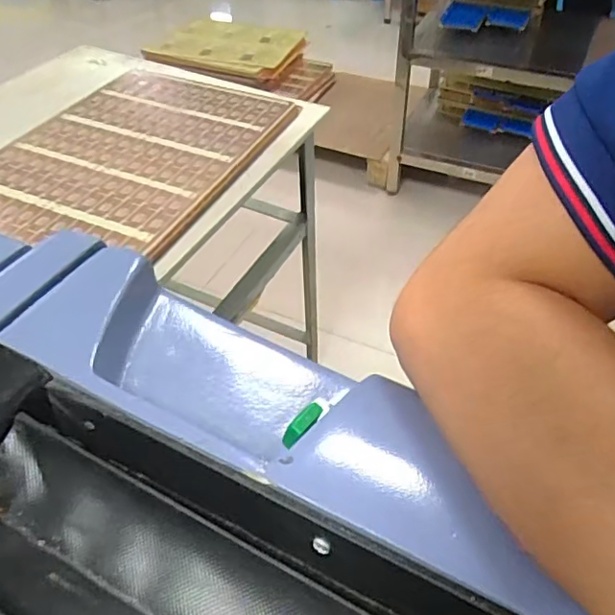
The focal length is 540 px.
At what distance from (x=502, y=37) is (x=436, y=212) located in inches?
23.67

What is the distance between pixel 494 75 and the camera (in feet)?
4.561

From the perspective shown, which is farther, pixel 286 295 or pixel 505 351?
pixel 286 295

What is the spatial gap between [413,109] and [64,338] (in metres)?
1.925

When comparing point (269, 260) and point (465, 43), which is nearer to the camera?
point (269, 260)

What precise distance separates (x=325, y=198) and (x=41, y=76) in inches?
37.88

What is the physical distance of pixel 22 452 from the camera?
23.6 cm

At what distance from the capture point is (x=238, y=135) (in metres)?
0.733

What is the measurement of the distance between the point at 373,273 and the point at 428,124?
1.888ft

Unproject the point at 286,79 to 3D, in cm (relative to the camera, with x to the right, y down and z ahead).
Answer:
(-7.7, -85.3, 191.6)

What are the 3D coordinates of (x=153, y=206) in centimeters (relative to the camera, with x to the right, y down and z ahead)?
(-17.9, -12.2, 63.5)

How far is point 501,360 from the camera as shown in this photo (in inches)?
7.61

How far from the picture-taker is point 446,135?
174.2cm

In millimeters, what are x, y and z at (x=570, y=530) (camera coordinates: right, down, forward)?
(76, 63, 163)

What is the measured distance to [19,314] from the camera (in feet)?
0.894

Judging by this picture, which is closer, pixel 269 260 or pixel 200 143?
pixel 200 143

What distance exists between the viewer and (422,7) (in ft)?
7.054

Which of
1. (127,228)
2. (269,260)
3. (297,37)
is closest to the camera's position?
(127,228)

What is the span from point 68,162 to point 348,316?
1203mm

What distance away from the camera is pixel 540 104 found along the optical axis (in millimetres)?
1662

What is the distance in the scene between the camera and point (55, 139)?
28.77 inches

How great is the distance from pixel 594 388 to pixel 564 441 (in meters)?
0.020

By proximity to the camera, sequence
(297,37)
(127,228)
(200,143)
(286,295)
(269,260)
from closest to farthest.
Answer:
(127,228), (200,143), (269,260), (286,295), (297,37)
